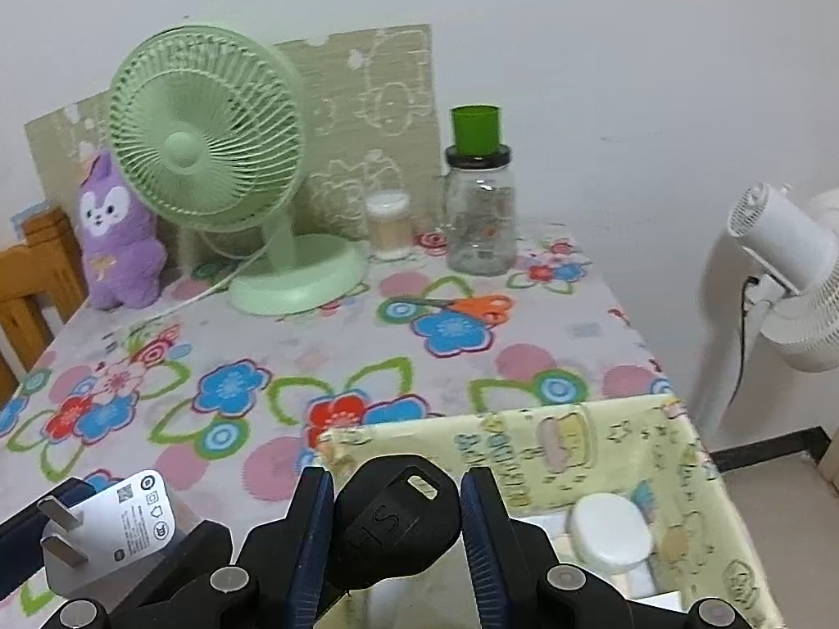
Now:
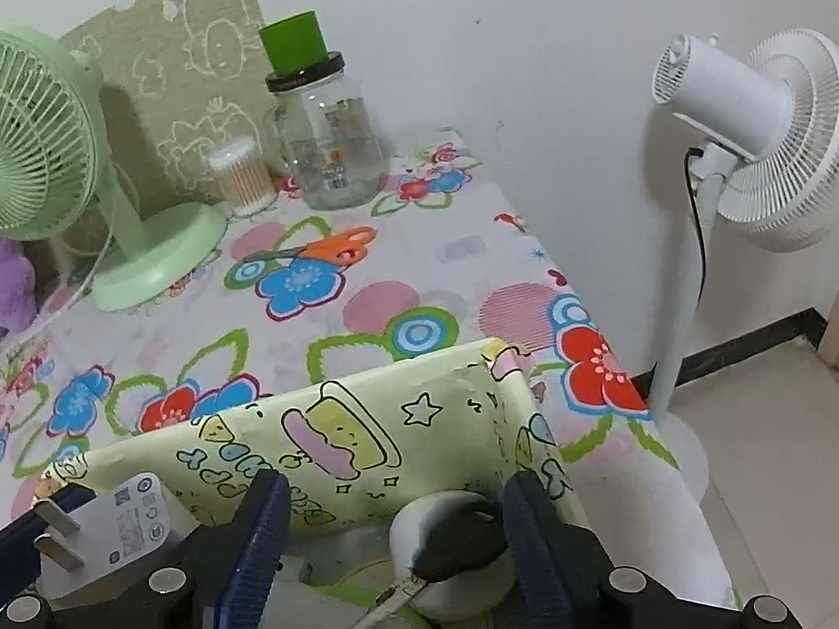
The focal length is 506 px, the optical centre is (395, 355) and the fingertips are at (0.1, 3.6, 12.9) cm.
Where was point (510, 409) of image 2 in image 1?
[679, 439]
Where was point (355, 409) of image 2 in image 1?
[586, 423]
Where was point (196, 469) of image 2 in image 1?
[465, 451]
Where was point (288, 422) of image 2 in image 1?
[543, 425]
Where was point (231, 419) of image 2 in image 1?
[506, 418]
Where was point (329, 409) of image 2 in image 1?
[572, 420]
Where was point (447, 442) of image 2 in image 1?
[622, 457]
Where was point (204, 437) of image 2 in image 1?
[484, 427]
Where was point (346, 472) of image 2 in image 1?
[558, 467]
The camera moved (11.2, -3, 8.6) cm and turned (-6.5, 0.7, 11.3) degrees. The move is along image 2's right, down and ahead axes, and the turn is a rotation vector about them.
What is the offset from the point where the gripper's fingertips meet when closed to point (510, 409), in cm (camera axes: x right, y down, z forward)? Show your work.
Same point in image 1: (679, 439)
Lens distortion: too large to triangulate
Depth ≈ 14.5 cm
Right of the camera = (x - centre x) × depth / focal length = (510 - 395) × 14.5 / 506 = 3.3 cm
Down from the camera = (y - centre y) × depth / focal length = (409 - 355) × 14.5 / 506 = 1.5 cm
From the fingertips = (right, down, depth) - fingertips = (3.3, 1.5, 14.5) - (0.1, 3.6, 12.9) = (3.2, -2.1, 1.6) cm
If I closed now, would that point be between the fingertips? no
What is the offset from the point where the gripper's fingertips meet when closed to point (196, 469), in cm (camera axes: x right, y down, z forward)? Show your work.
Same point in image 1: (465, 451)
Lens distortion: significant, but it mostly cancels in the depth
With the camera's turn undone = (465, 451) rotated by (6.5, -0.7, -11.3) degrees = (469, 378)
Shift in x = 469 - 196 = 273 px
Pixels from centre = 469 - 395 = 74 px
Depth = (focal length × move right - pixels from centre × move ahead) / shift = (506 × 11.2 - 74 × 8.6) / 273 = (5667.2 - 636.4) / 273 = 5030.8 / 273 = 18.4 cm
Right of the camera ≈ -7.8 cm
Down from the camera ≈ 4.5 cm
From the fingertips = (right, down, depth) - fingertips = (-7.8, 4.5, 18.4) - (0.1, 3.6, 12.9) = (-7.9, 0.9, 5.5) cm
If I closed now, would that point be between the fingertips? no
